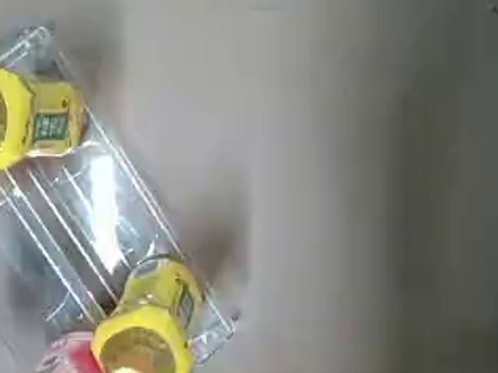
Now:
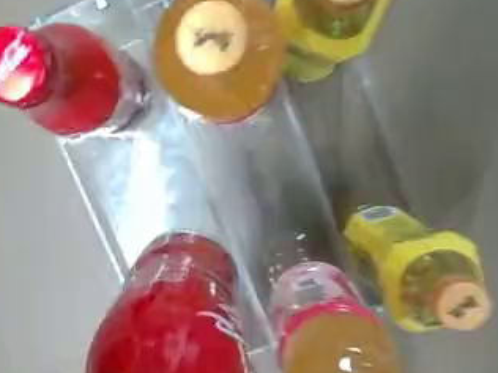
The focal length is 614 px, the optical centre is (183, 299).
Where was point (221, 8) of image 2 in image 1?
out of view
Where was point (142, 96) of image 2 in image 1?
out of view
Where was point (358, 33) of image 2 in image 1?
out of view
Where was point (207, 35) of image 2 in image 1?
out of view
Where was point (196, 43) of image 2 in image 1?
out of view
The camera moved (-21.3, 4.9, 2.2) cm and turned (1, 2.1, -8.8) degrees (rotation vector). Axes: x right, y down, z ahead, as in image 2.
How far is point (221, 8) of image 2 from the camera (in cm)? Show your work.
Match in image 1: out of view, so can't triangulate
Depth ~ 24.4 cm
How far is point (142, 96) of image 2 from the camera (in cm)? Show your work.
Match in image 1: out of view, so can't triangulate
Depth ~ 37.7 cm
